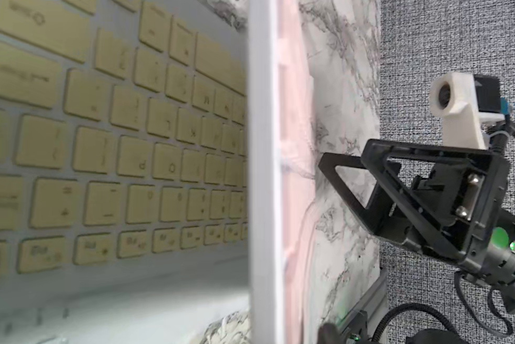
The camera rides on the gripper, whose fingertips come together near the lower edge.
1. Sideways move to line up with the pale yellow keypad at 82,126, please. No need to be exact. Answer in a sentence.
The horizontal offset in the image from the tool tip to the pale yellow keypad at 82,126 is 0.08 m to the left.
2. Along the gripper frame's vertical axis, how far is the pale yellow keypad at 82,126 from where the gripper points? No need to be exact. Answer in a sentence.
To line the gripper up with the pale yellow keypad at 82,126 in its own frame, it must move 0.03 m up.
